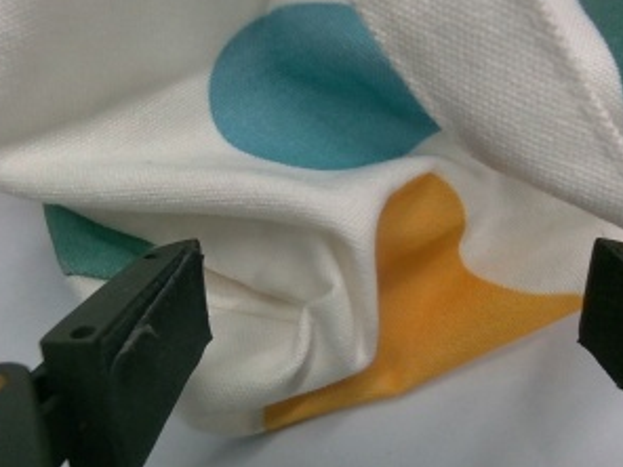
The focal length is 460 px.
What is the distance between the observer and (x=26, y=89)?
0.338 feet

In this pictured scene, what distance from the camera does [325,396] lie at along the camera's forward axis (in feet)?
0.414

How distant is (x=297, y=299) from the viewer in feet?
0.403

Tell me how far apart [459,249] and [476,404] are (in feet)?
0.154

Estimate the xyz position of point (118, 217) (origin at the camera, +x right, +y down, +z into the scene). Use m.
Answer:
(-0.044, -0.004, 0.108)

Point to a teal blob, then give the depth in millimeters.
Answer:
(316, 85), 122 millimeters

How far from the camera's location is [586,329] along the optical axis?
0.088m

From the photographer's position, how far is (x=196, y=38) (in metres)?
0.119

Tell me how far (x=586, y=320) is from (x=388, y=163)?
5.9 centimetres

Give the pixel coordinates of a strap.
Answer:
[533, 108]

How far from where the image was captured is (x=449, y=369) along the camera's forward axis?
0.423 ft

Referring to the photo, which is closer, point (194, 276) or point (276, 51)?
point (194, 276)

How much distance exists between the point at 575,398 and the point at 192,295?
12.2 cm

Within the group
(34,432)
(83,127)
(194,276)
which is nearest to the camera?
(34,432)

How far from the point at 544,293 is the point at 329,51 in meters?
0.083

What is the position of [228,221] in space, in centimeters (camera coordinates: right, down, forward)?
(-1.9, -0.3, 10.7)

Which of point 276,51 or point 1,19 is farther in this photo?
point 276,51

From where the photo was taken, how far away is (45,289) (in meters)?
0.139

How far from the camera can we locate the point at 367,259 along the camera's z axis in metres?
0.104
